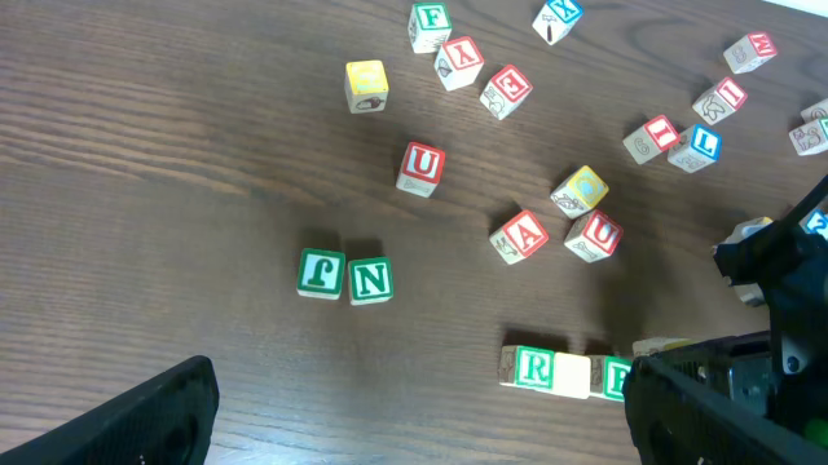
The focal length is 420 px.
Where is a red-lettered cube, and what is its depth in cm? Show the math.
Position in the image: (522, 237)
Opposite edges: (500, 252), (538, 224)
Size in pixels = sqrt((538 - 500)**2 + (252 - 224)**2) = 47 px
Real size ~ 3.8 cm
Depth = focal length * real size / size in pixels = 420 * 3.8 / 47 = 34.0 cm
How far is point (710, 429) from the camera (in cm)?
6.5
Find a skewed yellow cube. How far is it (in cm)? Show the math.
Position in the image: (366, 82)
Opposite edges: (367, 61), (367, 111)
Size in pixels = 111 - 61 = 50 px
Real size ~ 4.0 cm
Depth = focal length * real size / size in pixels = 420 * 4.0 / 50 = 33.6 cm
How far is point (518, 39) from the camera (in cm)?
42.5
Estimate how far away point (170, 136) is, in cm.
32.7
